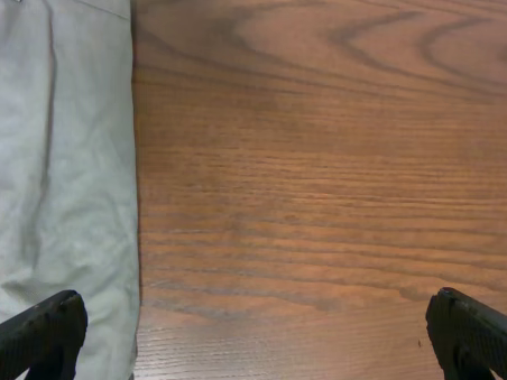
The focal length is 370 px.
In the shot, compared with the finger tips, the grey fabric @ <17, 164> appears higher.
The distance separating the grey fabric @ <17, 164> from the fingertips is 22.1 centimetres.
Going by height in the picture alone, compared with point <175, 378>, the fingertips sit higher.
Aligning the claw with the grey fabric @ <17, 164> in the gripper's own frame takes 16.1 centimetres left and 2.4 centimetres down.
